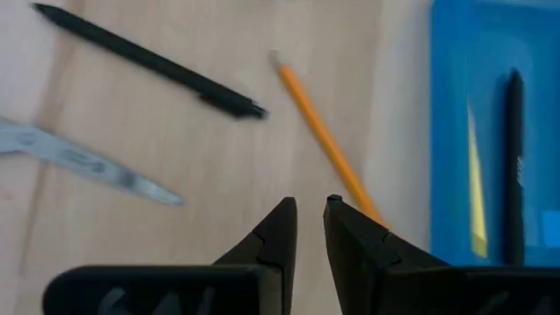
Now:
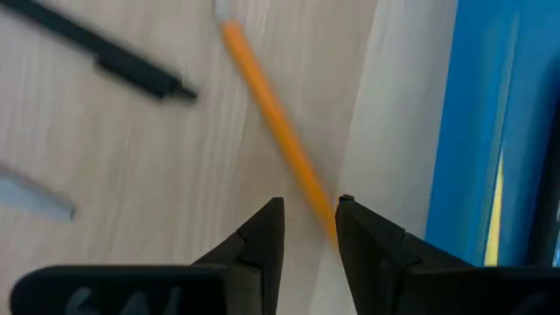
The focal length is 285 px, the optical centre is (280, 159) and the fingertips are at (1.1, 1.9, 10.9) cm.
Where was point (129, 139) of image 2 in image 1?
[216, 146]
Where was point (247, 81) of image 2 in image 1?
[296, 102]
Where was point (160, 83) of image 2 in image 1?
[239, 105]
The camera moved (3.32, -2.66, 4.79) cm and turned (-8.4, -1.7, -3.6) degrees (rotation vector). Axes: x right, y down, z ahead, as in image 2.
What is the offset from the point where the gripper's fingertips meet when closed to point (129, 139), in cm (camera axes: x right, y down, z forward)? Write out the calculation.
Match in image 1: (216, 146)
Lens distortion: small
With the camera's turn undone = (216, 146) rotated by (8.4, 1.7, 3.6) degrees = (226, 100)
Shift in x = 226 - 129 = 97 px
Pixels from centre = 226 - 280 = -54 px
Depth = (focal length * move right - pixels from centre * move ahead) / shift = (285 * 3.32 - (-54) * 4.79) / 97 = (946.2 - (-258.66)) / 97 = 1204.86 / 97 = 12.4 cm
Right of the camera = (x - centre x) * depth / focal length = (129 - 280) * 12.4 / 285 = -6.6 cm
Down from the camera = (y - centre y) * depth / focal length = (139 - 159) * 12.4 / 285 = -0.9 cm
From the fingertips = (right, down, depth) - fingertips = (-6.6, -0.9, 12.4) - (1.1, 1.9, 10.9) = (-7.7, -2.8, 1.5) cm
Between the fingers? no
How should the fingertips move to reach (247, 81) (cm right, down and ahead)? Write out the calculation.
Match in image 1: (296, 102)
Lens distortion: small
With the camera's turn undone = (296, 102) rotated by (8.4, 1.7, 3.6) degrees = (310, 58)
Shift in x = 310 - 247 = 63 px
Pixels from centre = 310 - 280 = 30 px
Depth = (focal length * move right - pixels from centre * move ahead) / shift = (285 * 3.32 - 30 * 4.79) / 63 = (946.2 - 143.7) / 63 = 802.5 / 63 = 12.7 cm
Right of the camera = (x - centre x) * depth / focal length = (247 - 280) * 12.7 / 285 = -1.5 cm
Down from the camera = (y - centre y) * depth / focal length = (81 - 159) * 12.7 / 285 = -3.5 cm
From the fingertips = (right, down, depth) - fingertips = (-1.5, -3.5, 12.7) - (1.1, 1.9, 10.9) = (-2.6, -5.4, 1.8) cm
Between the fingers? no
